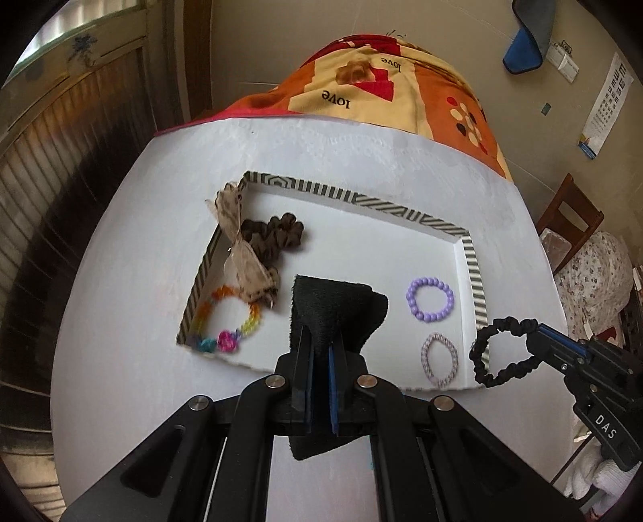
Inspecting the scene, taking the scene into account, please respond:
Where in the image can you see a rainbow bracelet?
(227, 319)

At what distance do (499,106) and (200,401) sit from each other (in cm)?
88.6

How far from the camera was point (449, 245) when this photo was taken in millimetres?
341

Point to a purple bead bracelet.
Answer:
(430, 299)

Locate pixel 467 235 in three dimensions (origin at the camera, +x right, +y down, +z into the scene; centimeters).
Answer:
(21.7, -5.1, 32.0)

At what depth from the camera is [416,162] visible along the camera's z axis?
353mm

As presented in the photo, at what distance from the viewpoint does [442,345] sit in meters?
0.26

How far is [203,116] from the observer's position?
574 mm

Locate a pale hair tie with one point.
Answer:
(440, 359)

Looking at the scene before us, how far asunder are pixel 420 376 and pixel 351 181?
0.884 ft

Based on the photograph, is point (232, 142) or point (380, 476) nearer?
point (380, 476)

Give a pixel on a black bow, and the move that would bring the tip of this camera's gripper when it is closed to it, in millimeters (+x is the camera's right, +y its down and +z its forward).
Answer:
(336,309), offset (7, -16, -16)

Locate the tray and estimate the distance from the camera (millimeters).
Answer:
(470,261), 304 millimeters

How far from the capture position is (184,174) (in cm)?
30.7

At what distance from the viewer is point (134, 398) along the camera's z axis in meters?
0.17

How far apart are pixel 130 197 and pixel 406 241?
412 mm

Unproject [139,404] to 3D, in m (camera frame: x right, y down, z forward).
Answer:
(-0.185, 0.138, 0.172)

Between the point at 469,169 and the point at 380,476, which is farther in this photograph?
the point at 469,169

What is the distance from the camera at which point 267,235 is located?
271mm

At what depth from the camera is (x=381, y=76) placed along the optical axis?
0.40 m

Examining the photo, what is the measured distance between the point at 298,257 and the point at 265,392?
218mm

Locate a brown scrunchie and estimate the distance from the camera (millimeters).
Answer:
(273, 235), 270 millimeters

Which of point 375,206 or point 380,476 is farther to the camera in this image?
point 375,206
